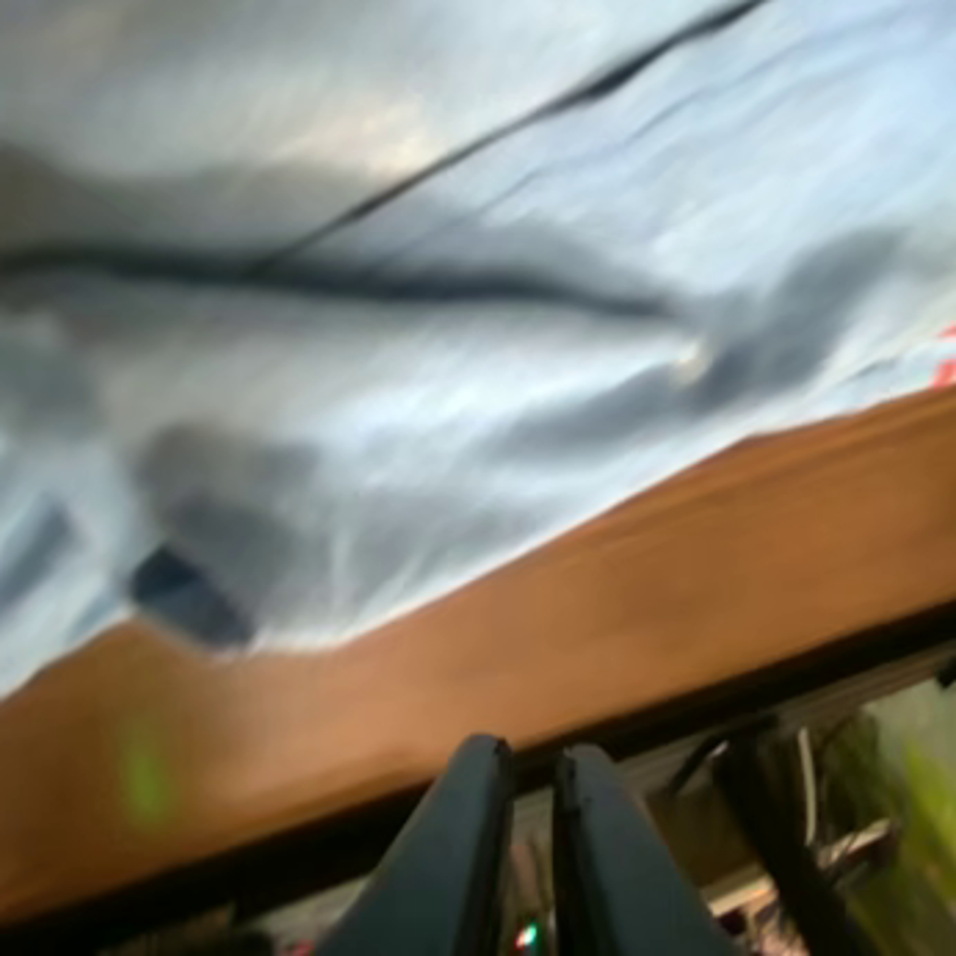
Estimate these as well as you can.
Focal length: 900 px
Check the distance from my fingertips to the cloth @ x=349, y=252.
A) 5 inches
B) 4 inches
B
